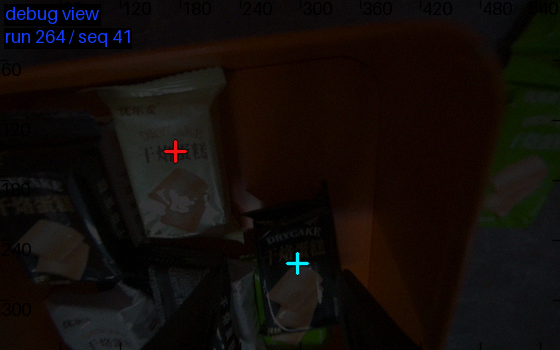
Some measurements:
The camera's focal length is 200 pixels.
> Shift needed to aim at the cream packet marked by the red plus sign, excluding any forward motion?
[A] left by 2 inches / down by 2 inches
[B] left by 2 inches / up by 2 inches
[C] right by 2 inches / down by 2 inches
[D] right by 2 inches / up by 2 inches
[B]
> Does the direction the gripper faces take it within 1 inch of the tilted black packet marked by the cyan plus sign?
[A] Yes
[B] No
[A]
